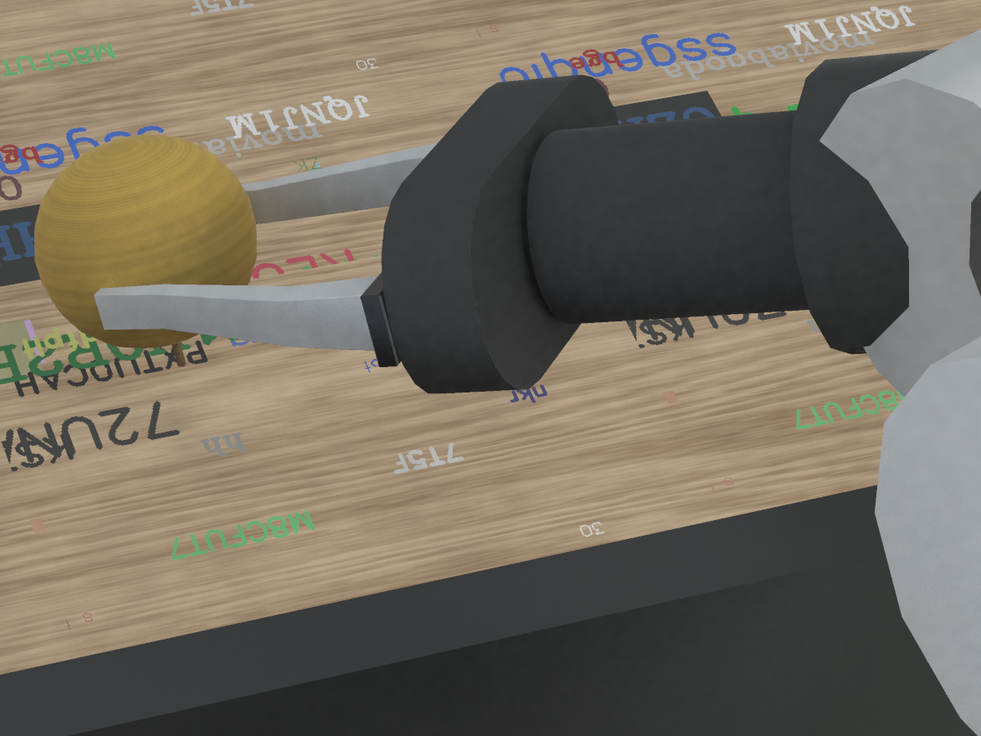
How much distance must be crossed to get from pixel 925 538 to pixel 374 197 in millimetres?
371

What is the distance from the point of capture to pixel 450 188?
34.92 inches

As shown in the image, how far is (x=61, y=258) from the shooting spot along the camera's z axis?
0.951 metres

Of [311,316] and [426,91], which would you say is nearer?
[311,316]

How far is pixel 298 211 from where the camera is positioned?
992 millimetres

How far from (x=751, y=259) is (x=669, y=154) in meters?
0.036

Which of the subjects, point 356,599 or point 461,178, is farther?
point 461,178

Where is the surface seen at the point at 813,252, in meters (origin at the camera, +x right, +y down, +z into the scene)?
(0.080, -0.029, 0.857)

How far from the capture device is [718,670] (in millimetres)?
852

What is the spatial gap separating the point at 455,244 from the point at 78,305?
13.2 cm

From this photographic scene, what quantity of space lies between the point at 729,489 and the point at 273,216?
1015 mm

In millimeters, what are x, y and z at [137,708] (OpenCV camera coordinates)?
(-79, 77, 777)

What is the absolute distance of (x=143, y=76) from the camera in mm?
2134

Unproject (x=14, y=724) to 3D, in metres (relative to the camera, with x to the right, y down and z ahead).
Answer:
(-0.106, 0.080, 0.769)

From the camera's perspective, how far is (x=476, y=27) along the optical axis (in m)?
2.206

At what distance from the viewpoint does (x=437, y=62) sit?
2.179m

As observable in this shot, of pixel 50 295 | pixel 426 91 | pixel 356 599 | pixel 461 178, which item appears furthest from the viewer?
pixel 426 91

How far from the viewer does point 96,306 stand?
951 millimetres

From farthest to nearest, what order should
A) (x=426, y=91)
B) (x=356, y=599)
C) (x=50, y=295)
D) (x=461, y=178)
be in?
(x=426, y=91) > (x=50, y=295) > (x=461, y=178) > (x=356, y=599)

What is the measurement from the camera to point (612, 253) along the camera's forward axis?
891 mm

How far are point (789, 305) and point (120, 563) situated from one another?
1042 millimetres

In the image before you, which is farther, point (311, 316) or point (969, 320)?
point (311, 316)

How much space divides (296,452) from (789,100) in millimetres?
447
